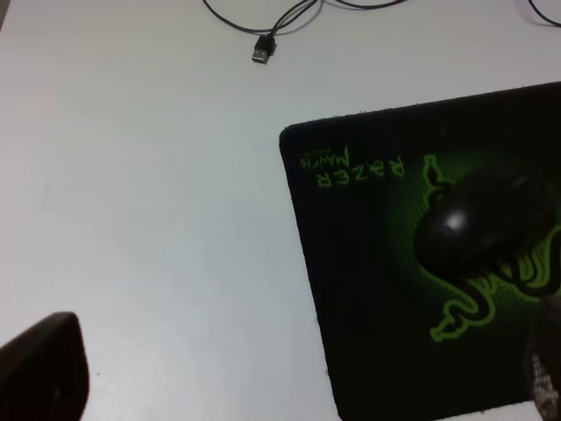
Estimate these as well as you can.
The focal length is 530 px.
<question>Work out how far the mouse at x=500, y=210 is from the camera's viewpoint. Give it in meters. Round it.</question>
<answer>0.36 meters</answer>
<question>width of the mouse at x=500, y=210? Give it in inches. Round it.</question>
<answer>2 inches</answer>
